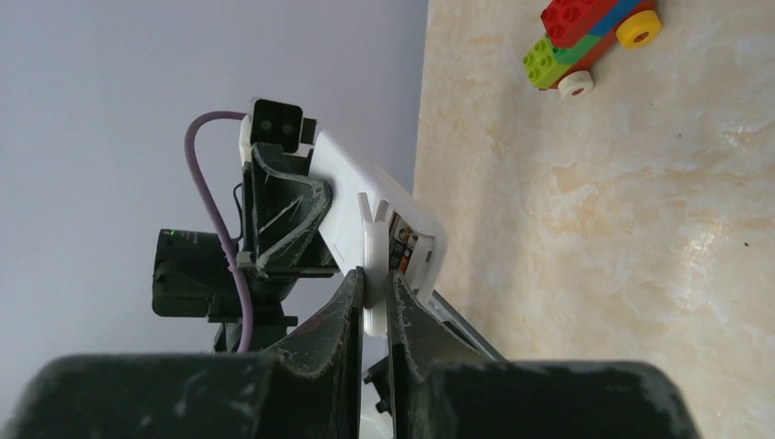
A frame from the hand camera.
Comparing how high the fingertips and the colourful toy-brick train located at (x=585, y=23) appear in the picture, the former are lower.
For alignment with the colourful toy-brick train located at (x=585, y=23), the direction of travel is right.
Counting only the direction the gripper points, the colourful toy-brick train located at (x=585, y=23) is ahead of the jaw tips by 21.6 cm.
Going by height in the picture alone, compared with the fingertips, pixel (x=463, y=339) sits lower.
